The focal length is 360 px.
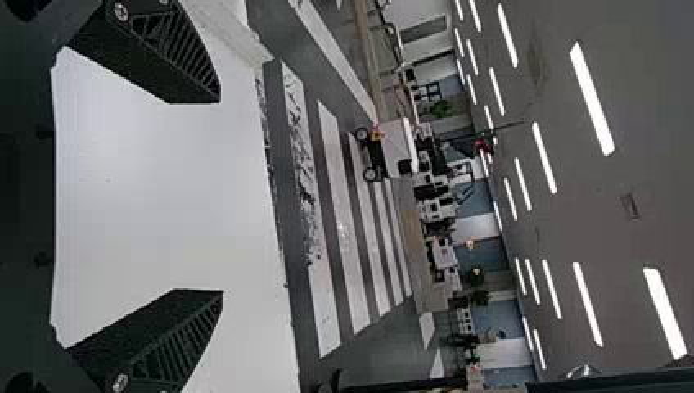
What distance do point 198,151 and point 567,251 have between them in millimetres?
6840

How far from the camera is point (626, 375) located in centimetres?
125.2

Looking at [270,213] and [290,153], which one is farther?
[290,153]

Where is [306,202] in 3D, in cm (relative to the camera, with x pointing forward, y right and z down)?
(272.6, -34.9, 5.6)

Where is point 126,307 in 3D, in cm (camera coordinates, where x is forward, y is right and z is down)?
(33.7, -21.6, 10.7)

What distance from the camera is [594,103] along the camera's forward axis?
12.121 ft

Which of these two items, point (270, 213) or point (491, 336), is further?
point (491, 336)

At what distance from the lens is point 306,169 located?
2873 millimetres

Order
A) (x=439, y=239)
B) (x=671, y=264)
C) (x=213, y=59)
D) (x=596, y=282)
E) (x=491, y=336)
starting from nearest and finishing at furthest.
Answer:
1. (x=213, y=59)
2. (x=671, y=264)
3. (x=596, y=282)
4. (x=439, y=239)
5. (x=491, y=336)

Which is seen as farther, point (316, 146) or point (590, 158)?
point (590, 158)

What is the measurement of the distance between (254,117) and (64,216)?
39.7 centimetres

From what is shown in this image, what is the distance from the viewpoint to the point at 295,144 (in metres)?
2.762

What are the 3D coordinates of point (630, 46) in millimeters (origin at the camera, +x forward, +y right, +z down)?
(2904, 2293, -1223)

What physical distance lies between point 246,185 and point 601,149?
4.399 meters

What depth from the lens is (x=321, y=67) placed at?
3961 millimetres

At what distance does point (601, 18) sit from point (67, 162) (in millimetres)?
4241

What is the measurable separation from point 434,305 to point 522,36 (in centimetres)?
479.1

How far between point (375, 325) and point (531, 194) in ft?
18.360

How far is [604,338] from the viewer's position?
5068 millimetres

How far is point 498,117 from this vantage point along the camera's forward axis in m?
9.326

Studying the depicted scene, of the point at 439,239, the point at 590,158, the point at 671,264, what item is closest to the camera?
the point at 671,264

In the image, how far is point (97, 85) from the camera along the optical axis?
36.2 cm

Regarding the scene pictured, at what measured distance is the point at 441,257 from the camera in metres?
9.019
